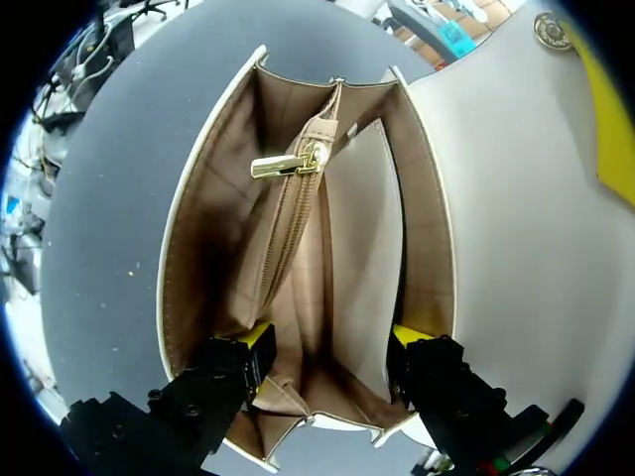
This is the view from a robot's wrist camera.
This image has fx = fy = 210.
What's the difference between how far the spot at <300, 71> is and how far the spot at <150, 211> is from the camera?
6.6 centimeters
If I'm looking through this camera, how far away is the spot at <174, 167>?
13.2 centimeters
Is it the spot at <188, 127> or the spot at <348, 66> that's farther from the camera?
the spot at <348, 66>
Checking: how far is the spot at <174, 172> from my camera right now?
13.2 centimeters
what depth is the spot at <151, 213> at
12.3 centimeters
